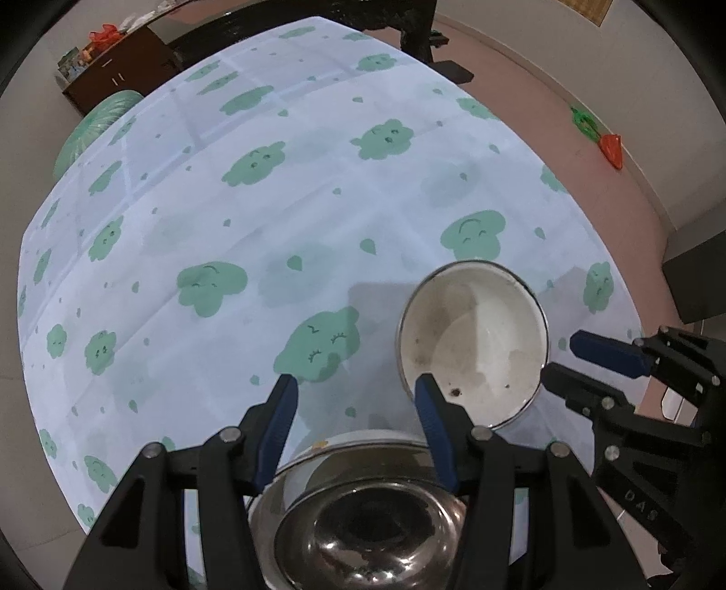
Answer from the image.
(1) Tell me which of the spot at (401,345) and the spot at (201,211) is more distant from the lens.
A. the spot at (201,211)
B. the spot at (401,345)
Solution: A. the spot at (201,211)
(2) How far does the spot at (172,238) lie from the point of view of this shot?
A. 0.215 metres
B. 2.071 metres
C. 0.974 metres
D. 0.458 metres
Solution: A. 0.215 metres
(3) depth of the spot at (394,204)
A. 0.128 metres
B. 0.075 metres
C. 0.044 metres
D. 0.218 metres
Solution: D. 0.218 metres
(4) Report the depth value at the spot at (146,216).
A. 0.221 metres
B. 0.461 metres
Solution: A. 0.221 metres
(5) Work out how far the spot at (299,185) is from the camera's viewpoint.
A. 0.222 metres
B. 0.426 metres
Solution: A. 0.222 metres
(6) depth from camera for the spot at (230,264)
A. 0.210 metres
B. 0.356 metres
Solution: A. 0.210 metres
